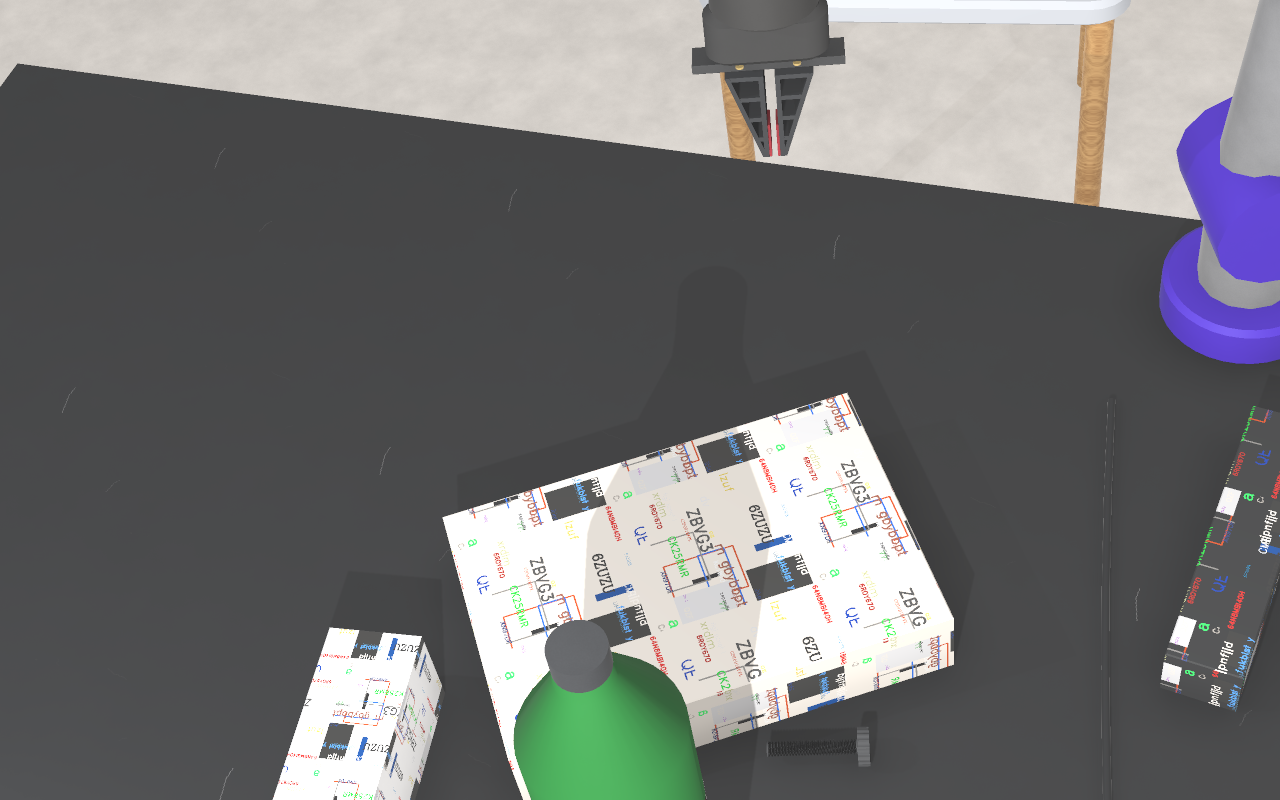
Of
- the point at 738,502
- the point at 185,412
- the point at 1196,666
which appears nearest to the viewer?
the point at 1196,666

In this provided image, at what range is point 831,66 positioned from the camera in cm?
254.7

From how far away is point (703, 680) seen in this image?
1156mm

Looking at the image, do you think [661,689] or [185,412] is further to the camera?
[185,412]

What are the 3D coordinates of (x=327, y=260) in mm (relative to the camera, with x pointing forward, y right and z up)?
(1503, -247, 110)

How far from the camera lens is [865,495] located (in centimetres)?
122.6

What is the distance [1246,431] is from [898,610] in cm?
26.8

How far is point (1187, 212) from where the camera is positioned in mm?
2301

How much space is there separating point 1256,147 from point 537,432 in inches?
20.62

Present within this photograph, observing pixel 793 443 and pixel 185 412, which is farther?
pixel 185 412

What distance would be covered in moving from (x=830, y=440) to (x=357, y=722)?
0.357 meters

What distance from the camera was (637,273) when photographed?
57.13 inches

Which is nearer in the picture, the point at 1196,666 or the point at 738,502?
the point at 1196,666

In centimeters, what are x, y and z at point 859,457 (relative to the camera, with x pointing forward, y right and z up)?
(124.6, 14.4, -3.8)

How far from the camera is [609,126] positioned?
252.9cm

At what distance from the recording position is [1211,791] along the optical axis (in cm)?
112.8

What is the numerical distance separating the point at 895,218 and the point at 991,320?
0.412 ft

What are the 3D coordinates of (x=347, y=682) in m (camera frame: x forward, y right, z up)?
(1.169, -0.180, -0.173)

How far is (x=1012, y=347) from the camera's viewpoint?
1359 millimetres

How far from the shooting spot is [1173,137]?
2.383 m

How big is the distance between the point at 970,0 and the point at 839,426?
2.572 feet

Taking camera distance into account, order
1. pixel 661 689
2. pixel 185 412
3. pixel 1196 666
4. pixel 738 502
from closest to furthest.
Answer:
pixel 661 689 < pixel 1196 666 < pixel 738 502 < pixel 185 412

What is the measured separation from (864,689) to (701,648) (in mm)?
110
